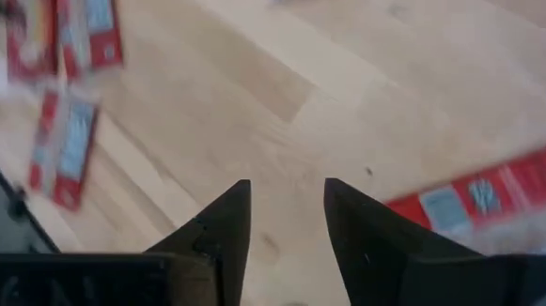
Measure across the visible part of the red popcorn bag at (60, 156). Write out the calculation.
Physical size ≈ 15.9 cm
Edge pixels: (52, 200), (73, 94)
Size in pixels = √((73 − 52)² + (200 − 94)²) = 108 px
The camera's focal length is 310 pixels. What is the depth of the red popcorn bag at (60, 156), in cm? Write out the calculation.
Depth = focal length × physical size / size in pixels = 310 × 15.9 / 108 = 45.6 cm
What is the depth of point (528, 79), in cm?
24.3
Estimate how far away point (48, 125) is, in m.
0.44
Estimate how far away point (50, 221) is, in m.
0.47
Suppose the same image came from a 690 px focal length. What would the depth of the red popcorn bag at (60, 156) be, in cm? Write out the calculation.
Depth = focal length × physical size / size in pixels = 690 × 15.9 / 108 = 101.6 cm
